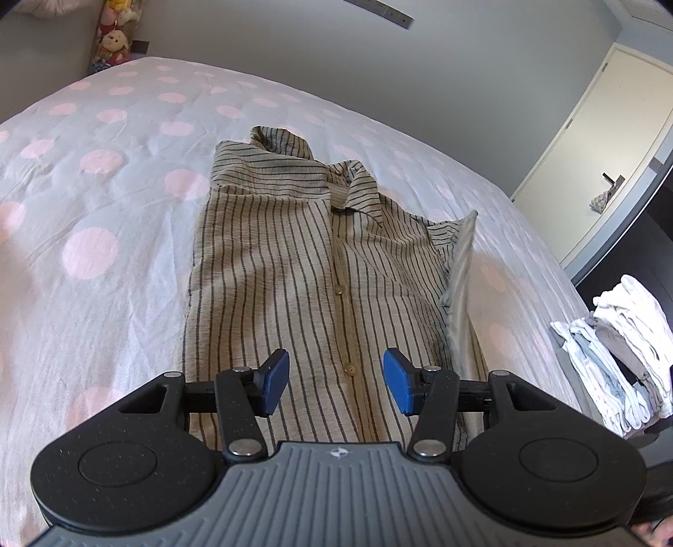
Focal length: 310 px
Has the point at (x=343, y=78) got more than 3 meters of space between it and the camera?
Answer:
no
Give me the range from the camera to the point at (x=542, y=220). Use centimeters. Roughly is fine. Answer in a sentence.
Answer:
The range from the camera to the point at (x=542, y=220) is 195 centimeters.
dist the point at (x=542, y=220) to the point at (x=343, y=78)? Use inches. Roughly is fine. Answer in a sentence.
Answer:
Going straight from the point at (x=542, y=220) to the point at (x=343, y=78) covers 67 inches.
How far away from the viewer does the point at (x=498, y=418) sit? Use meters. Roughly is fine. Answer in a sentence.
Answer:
In camera coordinates, the point at (x=498, y=418) has a depth of 0.07 meters.
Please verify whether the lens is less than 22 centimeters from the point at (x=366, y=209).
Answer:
no
